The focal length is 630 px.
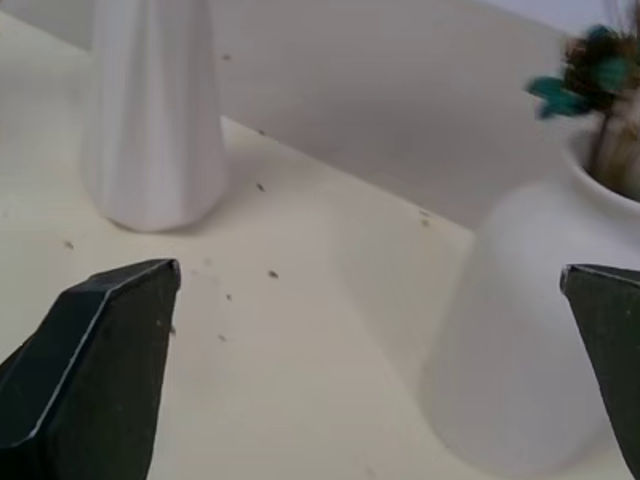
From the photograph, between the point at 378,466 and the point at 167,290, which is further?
the point at 378,466

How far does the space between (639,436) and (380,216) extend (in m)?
0.324

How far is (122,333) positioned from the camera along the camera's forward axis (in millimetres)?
77

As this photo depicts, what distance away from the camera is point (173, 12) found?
28.3cm

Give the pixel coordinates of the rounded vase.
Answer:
(546, 316)

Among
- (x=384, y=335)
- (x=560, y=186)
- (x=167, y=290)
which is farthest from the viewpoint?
(x=384, y=335)

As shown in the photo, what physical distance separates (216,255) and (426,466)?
157 millimetres

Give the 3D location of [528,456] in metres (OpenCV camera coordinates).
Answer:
(0.090, 0.093, 0.274)

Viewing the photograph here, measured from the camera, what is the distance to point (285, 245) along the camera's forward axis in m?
0.369

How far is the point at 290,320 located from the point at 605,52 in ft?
0.644

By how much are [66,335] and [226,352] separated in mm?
241

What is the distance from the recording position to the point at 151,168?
0.324m

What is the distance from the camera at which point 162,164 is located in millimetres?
324

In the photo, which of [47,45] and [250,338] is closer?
[250,338]

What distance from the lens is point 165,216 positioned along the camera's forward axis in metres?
0.342

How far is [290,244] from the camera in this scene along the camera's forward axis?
0.371 meters

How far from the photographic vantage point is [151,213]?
0.340 metres

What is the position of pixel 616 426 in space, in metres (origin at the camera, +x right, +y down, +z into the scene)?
(0.042, 0.026, 0.089)
